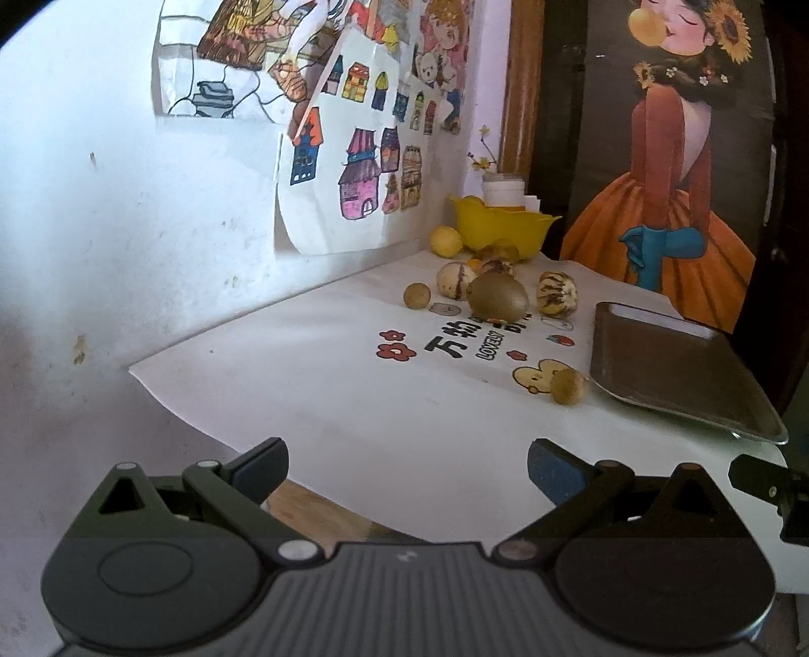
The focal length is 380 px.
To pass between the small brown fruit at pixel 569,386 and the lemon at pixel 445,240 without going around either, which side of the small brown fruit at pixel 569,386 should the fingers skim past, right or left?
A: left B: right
A

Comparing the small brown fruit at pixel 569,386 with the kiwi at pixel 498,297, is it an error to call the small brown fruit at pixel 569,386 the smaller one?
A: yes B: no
B

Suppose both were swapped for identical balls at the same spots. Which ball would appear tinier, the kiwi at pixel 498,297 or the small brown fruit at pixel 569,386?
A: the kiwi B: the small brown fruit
A

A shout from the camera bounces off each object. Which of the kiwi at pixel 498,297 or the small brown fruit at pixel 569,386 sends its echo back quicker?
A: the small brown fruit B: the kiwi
A

